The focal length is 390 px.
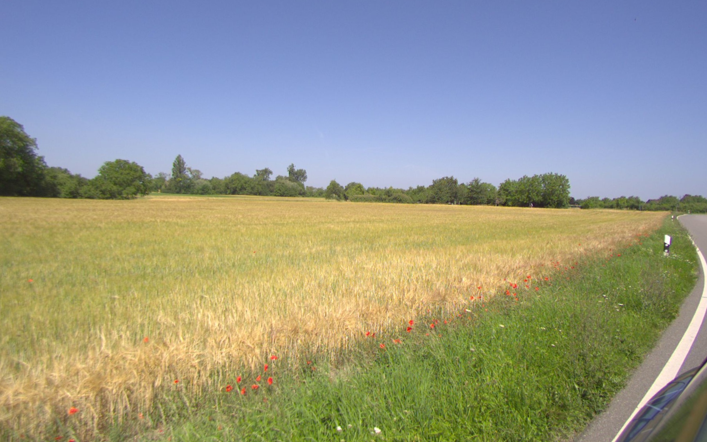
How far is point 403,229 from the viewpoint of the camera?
2133 centimetres

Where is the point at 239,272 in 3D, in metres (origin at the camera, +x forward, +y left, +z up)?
(9.22, 2.71, -1.17)

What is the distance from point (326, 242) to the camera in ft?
48.1

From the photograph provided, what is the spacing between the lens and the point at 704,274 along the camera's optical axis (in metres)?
10.4

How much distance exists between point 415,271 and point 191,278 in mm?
4813

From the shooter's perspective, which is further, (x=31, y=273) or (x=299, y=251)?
(x=299, y=251)

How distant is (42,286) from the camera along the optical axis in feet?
22.9

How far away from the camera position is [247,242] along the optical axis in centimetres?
1433

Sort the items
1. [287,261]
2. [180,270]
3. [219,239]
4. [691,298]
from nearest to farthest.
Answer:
[691,298], [180,270], [287,261], [219,239]

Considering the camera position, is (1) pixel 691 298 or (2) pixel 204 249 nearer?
(1) pixel 691 298

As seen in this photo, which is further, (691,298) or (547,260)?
(547,260)

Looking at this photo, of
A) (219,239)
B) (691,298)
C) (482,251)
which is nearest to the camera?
(691,298)

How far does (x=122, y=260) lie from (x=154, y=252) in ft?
3.82

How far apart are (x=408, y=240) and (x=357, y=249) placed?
11.8ft

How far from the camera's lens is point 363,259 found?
11001 mm

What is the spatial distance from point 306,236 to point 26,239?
945 centimetres

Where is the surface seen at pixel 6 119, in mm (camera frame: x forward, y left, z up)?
(69276, 63342, 17851)

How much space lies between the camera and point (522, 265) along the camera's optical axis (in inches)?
344

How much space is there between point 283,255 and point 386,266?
3.45 meters

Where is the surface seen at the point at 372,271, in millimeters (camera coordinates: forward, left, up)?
(9622, -474, -1189)

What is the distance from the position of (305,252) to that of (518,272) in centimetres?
621

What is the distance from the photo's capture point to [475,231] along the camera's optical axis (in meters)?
22.0

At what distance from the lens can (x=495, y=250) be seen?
1258cm
